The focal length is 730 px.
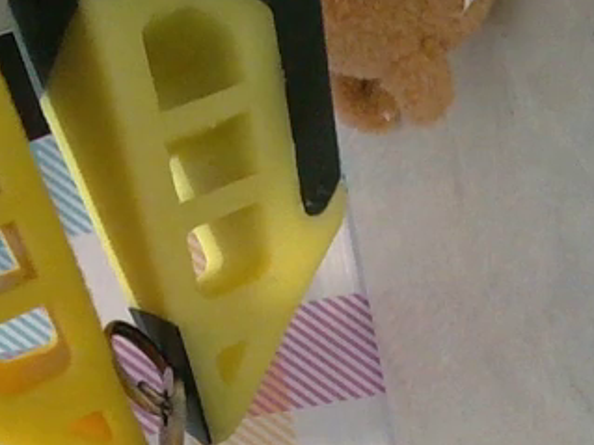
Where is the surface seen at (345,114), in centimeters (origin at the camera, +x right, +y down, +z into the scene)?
(3.1, -7.2, 52.2)

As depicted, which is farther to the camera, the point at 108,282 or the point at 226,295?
the point at 108,282

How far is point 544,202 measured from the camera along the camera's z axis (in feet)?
1.240

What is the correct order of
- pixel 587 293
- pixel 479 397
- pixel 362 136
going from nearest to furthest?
pixel 587 293, pixel 479 397, pixel 362 136

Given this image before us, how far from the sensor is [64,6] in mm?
81

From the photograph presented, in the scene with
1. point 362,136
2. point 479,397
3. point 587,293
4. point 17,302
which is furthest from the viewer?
point 362,136

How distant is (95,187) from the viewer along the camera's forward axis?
0.100 meters

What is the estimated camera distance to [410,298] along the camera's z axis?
1.788ft

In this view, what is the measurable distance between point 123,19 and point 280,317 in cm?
4.4

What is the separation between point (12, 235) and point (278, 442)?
0.558 m

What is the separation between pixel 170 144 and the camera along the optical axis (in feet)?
0.269

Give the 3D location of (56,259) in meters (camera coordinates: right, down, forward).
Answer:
(-0.026, 0.004, 0.077)

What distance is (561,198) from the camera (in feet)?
1.204

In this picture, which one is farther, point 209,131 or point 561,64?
point 561,64

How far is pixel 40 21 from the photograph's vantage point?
0.095 metres

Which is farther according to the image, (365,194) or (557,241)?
(365,194)

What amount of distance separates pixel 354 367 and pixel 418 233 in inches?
6.37

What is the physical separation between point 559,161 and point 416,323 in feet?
0.671

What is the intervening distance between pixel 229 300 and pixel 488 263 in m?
0.360

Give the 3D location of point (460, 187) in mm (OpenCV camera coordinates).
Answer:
(94, -19, 454)

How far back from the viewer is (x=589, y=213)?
1.146ft

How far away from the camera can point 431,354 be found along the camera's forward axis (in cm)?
52.2
